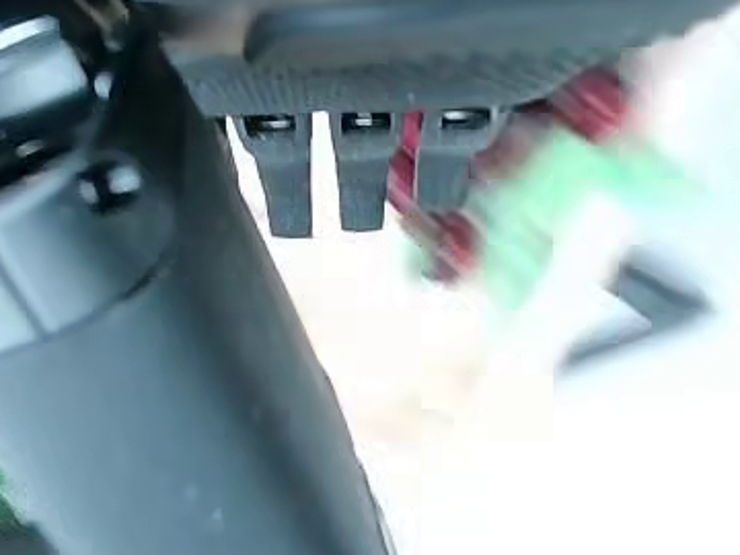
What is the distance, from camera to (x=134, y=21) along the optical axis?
0.053 metres

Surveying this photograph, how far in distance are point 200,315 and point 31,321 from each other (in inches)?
0.56

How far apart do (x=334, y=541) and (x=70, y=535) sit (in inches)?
1.19

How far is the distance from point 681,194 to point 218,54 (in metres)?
0.251

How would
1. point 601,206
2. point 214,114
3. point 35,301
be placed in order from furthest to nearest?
point 601,206, point 214,114, point 35,301

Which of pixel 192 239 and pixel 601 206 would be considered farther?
pixel 601 206

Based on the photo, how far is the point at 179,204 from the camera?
0.053 m

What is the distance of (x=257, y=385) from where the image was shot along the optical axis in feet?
0.201

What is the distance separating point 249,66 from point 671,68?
0.773 feet

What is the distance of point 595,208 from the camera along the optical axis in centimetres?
26.0

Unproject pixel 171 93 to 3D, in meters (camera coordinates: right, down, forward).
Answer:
(-0.018, -0.017, 0.055)

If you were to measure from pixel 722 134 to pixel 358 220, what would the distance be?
171 millimetres

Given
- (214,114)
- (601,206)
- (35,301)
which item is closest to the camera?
(35,301)

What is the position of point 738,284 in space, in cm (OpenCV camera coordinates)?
(14.7, 0.3, 27.4)

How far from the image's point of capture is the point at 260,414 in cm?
6.2

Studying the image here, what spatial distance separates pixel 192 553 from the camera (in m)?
0.065

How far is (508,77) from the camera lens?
2.93 inches

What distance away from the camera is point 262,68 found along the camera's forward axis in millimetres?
66

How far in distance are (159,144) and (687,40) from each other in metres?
0.252

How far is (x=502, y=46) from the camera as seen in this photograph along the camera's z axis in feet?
0.208

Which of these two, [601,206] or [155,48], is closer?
[155,48]

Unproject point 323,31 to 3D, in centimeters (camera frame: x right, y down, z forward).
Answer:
(-0.4, -2.2, 5.6)
